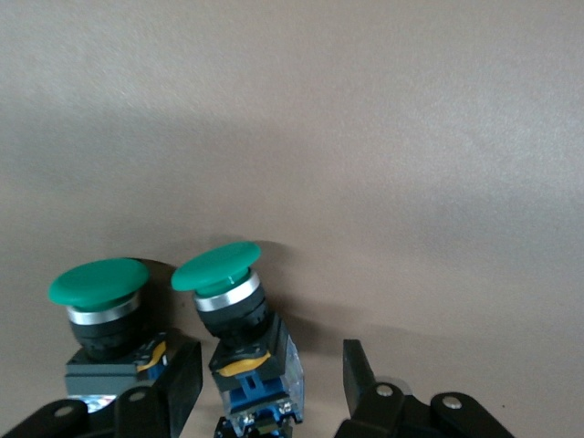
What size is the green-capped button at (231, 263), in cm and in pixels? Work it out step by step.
Actual size ≈ 3.7 cm
Endpoints: (178, 291), (260, 249)
Size in the image = sqrt((260 - 178)^2 + (291 - 249)^2) = 92 px
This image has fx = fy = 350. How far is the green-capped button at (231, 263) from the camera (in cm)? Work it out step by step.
Distance = focal length * actual size / size in the image = 350 * 3.7 / 92 = 14.1 cm
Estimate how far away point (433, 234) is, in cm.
16.0
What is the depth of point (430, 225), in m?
0.159
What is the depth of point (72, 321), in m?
0.147
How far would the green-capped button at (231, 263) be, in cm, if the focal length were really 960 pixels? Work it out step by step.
Distance = focal length * actual size / size in the image = 960 * 3.7 / 92 = 38.6 cm
